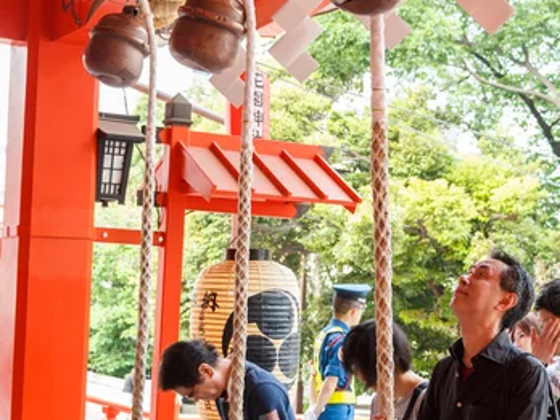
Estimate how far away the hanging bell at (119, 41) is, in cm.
331.8
